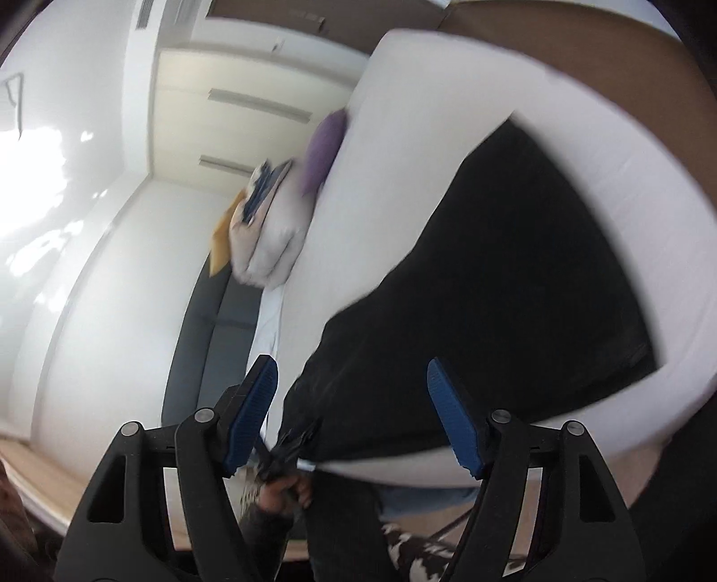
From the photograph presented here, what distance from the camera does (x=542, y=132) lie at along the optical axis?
0.540ft

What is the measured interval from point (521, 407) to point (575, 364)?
4.6 centimetres

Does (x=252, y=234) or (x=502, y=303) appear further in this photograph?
(x=252, y=234)

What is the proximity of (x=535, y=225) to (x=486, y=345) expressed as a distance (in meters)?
0.100

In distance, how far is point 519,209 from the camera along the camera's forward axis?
0.605 ft

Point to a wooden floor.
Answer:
[559, 53]

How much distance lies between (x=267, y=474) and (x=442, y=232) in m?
0.482

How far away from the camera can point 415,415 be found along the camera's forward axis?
23.5 cm

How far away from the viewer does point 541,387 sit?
0.132 m

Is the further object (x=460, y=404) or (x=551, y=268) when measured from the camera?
(x=551, y=268)

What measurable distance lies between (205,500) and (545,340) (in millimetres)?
190

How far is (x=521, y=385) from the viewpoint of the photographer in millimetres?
147

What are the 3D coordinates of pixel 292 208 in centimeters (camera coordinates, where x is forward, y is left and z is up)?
(135.9, 28.1, 40.2)

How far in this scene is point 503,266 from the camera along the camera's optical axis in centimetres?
19.2

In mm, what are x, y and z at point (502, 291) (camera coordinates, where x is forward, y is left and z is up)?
(190, -121, -4)

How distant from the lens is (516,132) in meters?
0.195

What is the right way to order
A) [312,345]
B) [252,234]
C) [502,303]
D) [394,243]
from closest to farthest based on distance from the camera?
[502,303]
[394,243]
[312,345]
[252,234]

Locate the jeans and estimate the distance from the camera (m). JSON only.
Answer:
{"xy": [515, 268], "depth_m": 0.181}

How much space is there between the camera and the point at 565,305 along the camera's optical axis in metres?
0.133
